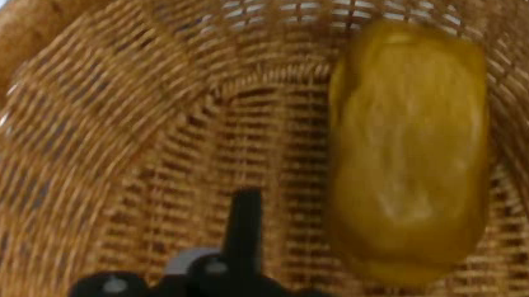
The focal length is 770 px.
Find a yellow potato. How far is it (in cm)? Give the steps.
Pixel: (410, 144)
Opposite edges: (406, 286), (412, 24)
Span in pixels = √((412 - 406)² + (286 - 24)²) = 262 px
Physical span ≈ 8.8 cm
Distance from the camera = focal length × physical span / span in pixels = 770 × 8.8 / 262 = 25.9 cm
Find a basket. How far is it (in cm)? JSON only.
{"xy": [60, 76], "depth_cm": 29.1}
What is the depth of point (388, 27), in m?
0.270
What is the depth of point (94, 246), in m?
0.306
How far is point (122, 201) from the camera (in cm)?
31.3
